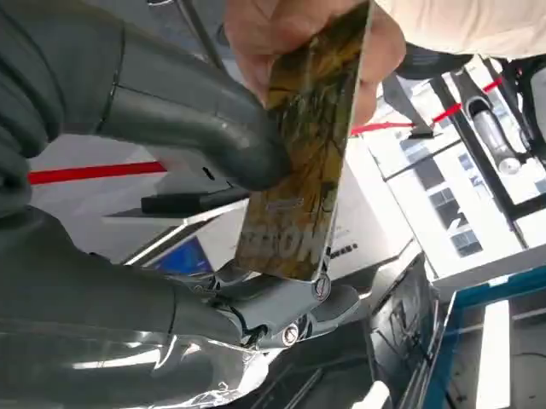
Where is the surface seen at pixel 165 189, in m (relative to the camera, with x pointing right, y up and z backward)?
(-0.299, 0.041, -1.044)

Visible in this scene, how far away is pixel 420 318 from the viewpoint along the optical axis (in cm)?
308.6

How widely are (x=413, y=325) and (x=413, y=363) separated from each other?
302 mm

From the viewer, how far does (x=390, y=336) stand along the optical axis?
253.3cm

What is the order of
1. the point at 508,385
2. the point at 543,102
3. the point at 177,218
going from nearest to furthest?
the point at 177,218 < the point at 543,102 < the point at 508,385

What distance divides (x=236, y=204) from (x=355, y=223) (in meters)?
4.26

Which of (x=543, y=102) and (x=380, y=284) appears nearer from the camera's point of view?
(x=543, y=102)

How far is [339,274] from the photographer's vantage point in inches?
204.78

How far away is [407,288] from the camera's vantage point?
2.99 m

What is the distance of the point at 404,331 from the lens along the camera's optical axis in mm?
2754

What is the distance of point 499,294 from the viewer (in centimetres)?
361.6

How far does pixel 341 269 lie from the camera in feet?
16.99

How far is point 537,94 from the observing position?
1389 millimetres

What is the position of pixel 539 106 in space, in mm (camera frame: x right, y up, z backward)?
(1037, 383, -1394)

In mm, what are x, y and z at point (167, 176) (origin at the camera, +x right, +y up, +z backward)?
(-293, 77, -1041)

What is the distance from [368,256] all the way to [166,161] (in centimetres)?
436.8

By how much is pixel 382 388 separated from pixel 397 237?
2.82 m

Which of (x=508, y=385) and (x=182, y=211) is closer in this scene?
(x=182, y=211)

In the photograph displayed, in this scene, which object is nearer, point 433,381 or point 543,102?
point 543,102

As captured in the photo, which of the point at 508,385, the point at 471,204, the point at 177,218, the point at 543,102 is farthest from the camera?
the point at 471,204

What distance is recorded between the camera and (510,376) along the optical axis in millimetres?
2360

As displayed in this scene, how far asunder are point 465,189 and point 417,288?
1717 mm
